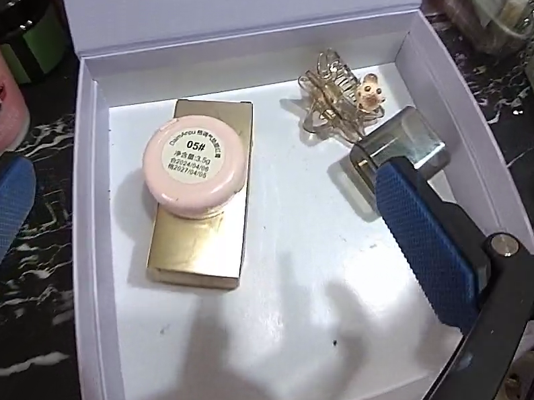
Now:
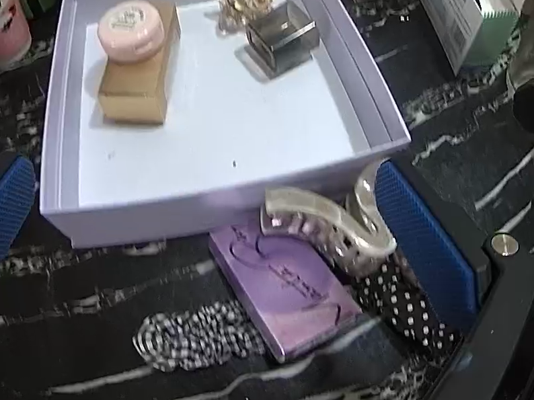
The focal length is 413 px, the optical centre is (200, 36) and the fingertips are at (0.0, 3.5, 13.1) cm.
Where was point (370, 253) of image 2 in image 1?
out of view
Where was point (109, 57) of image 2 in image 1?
[164, 206]
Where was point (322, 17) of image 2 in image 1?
[447, 128]
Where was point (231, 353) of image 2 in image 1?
out of view
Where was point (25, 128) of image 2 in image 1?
[33, 267]
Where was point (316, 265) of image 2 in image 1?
out of view
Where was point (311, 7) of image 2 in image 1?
[428, 108]
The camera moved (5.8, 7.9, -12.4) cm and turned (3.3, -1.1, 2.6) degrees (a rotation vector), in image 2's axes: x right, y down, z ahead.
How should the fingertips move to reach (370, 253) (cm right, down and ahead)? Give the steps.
In image 1: out of view, so can't triangulate
Depth by eye ≈ 17.8 cm
Right of the camera ≈ 8.7 cm
Down from the camera ≈ 11.2 cm
From the fingertips = (right, down, depth) - fingertips = (8.7, 11.2, 17.8) - (0.0, 3.5, 13.1) = (8.7, 7.7, 4.7) cm
Between the fingers? no
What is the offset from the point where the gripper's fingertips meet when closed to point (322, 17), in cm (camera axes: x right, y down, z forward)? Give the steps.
In image 1: (447, 128)
Lens distortion: too large to triangulate
Depth by eye ≈ 34.3 cm
Right of the camera ≈ 10.4 cm
Down from the camera ≈ -1.7 cm
From the fingertips = (right, down, depth) - fingertips = (10.4, -1.7, 34.3) - (0.0, 3.5, 13.1) = (10.4, -5.2, 21.2) cm
Between the fingers? no
